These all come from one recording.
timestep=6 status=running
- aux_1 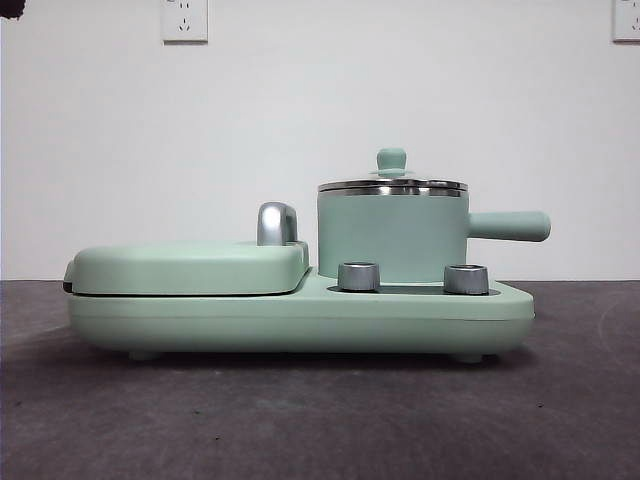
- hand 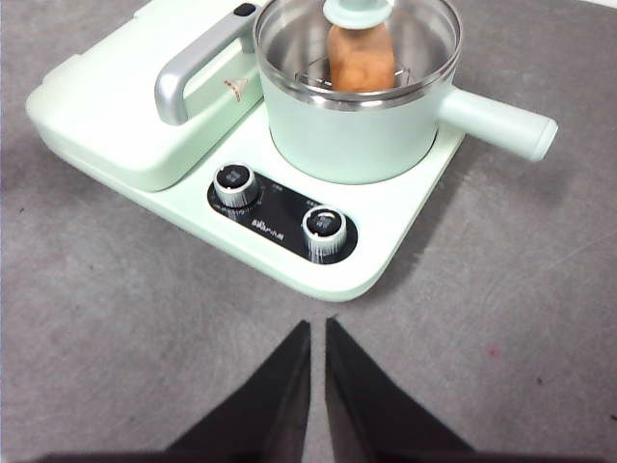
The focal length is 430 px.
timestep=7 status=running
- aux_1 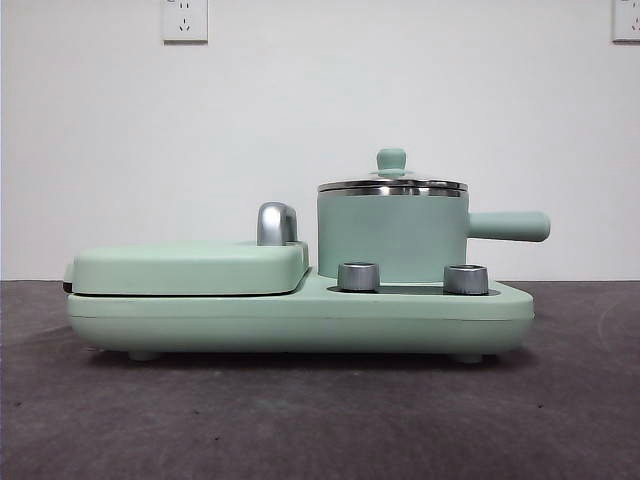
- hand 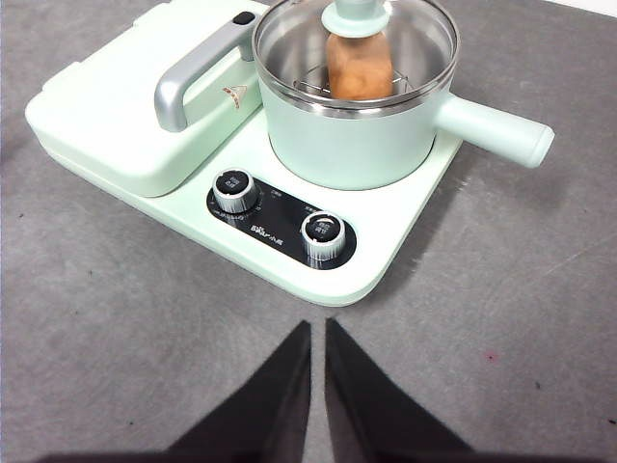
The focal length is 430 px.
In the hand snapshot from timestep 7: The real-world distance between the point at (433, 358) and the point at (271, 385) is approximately 11.2 inches.
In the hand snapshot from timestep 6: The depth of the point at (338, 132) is 12.5 inches.
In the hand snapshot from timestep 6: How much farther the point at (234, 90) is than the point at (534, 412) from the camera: 3.0 inches.
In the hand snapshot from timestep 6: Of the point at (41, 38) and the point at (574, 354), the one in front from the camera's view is the point at (574, 354).
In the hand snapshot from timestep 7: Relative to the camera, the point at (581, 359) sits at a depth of 13.3 inches.
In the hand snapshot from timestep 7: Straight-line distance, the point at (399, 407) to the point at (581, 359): 13.0 inches.
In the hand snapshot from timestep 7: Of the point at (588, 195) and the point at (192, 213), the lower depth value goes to the point at (192, 213).
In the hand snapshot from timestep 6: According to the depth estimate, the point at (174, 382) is 13.2 inches from the camera.
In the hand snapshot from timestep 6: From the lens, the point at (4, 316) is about 14.6 inches away.
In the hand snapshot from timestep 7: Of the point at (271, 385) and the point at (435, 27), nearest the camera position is the point at (271, 385).
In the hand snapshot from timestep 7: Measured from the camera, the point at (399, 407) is 3.0 inches away.
